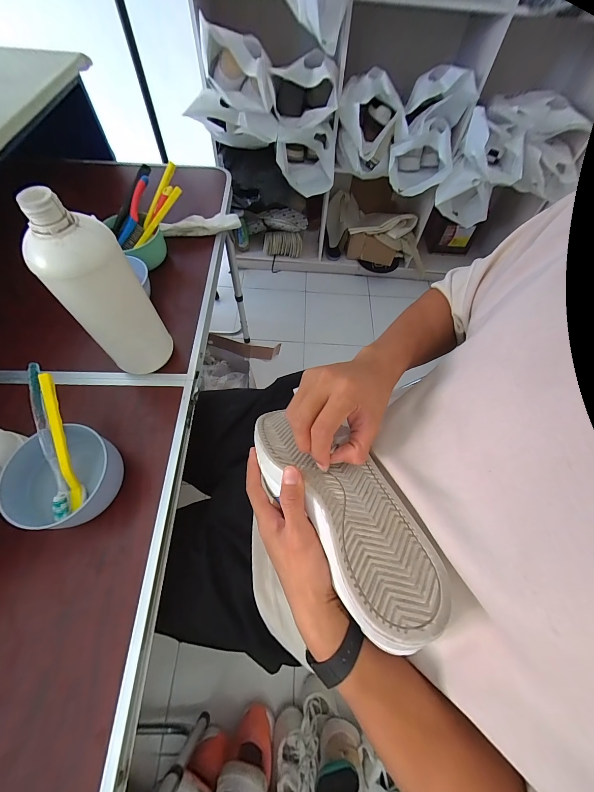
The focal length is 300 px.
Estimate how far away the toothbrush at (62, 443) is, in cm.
34.8
